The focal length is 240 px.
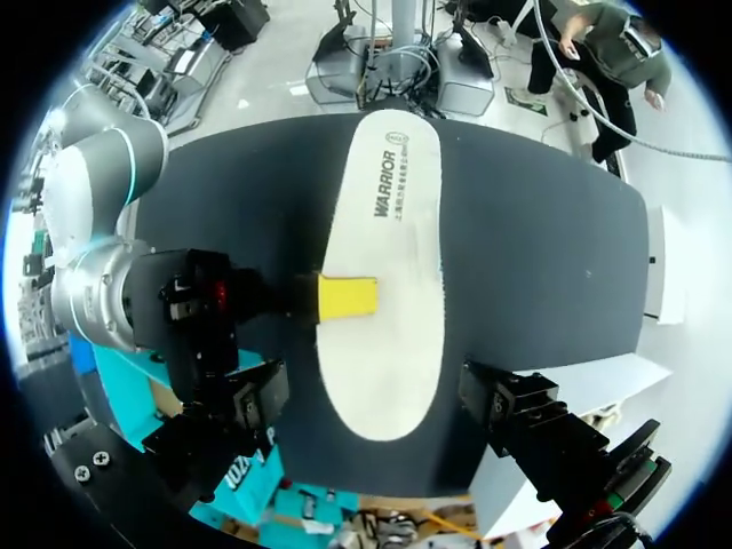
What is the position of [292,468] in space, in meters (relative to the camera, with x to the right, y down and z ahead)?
(-0.161, 0.375, 0.359)

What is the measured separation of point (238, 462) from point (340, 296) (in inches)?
12.21

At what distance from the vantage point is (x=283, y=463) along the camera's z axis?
0.36 metres

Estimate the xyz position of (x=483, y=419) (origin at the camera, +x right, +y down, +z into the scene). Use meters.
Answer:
(0.043, 0.054, 0.076)

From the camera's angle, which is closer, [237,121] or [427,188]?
[427,188]

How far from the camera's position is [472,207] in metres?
0.30

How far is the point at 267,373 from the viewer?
3.23 inches

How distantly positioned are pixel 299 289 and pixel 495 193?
29.7 centimetres

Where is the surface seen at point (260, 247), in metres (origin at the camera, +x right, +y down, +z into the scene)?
(-0.164, -0.050, 0.326)

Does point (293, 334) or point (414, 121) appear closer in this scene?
point (414, 121)

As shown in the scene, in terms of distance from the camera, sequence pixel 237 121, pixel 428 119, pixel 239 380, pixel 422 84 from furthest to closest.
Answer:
pixel 237 121, pixel 422 84, pixel 428 119, pixel 239 380

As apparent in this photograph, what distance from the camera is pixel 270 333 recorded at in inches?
13.18

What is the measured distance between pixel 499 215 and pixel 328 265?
26.2 centimetres

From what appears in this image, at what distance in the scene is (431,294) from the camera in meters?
0.15

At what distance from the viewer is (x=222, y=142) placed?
0.32 meters

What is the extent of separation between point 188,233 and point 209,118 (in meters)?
1.47

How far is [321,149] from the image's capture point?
0.31m

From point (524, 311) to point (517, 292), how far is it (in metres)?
0.03

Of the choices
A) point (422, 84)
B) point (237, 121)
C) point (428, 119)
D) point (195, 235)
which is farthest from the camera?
point (237, 121)

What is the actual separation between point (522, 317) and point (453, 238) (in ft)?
0.51

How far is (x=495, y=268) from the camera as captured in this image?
0.30m

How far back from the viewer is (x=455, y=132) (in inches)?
11.39

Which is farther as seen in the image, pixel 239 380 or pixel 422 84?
pixel 422 84
